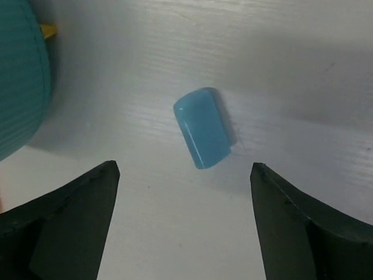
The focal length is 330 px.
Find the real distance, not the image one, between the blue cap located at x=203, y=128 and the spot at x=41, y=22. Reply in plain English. The 3D distance between the blue cap located at x=203, y=128 and the spot at x=41, y=22 comes to 124 mm.
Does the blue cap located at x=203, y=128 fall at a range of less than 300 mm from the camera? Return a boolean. true
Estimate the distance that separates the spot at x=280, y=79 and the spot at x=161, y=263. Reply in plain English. A straight line from the spot at x=280, y=79 to the spot at x=161, y=263 would be 173 mm long.
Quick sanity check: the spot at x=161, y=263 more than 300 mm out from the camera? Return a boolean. false
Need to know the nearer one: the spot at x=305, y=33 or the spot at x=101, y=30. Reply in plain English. Comparing the spot at x=305, y=33 with the spot at x=101, y=30, the nearer to the camera is the spot at x=305, y=33.
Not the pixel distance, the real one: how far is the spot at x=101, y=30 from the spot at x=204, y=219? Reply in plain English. The distance separating the spot at x=101, y=30 and the spot at x=204, y=219 is roughly 137 mm.
